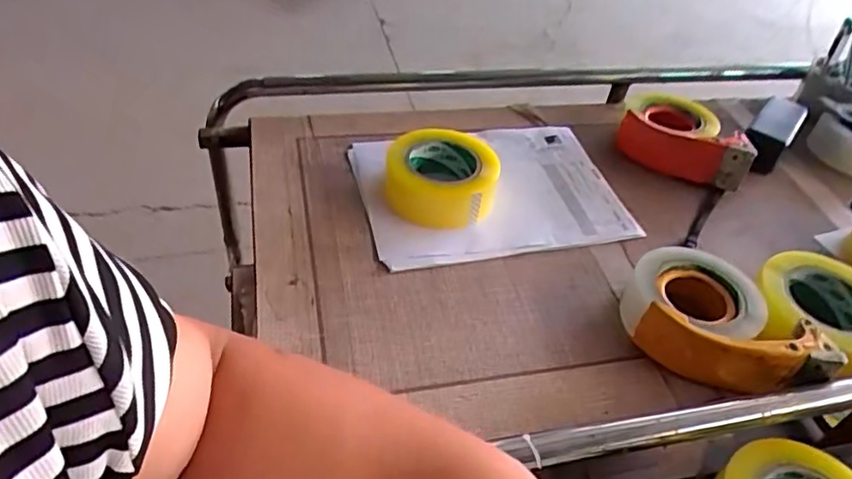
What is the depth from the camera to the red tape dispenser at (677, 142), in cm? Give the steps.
Opposite edges: (620, 121), (753, 163)
Physical size parallel to the image plane ≈ 18.3 cm
Size in pixels = √((753 - 620)² + (163 - 121)²) = 139 px
Focal length ≈ 600 px
Distance from the camera = focal length × physical size / size in pixels = 600 × 18.3 / 139 = 79.0 cm
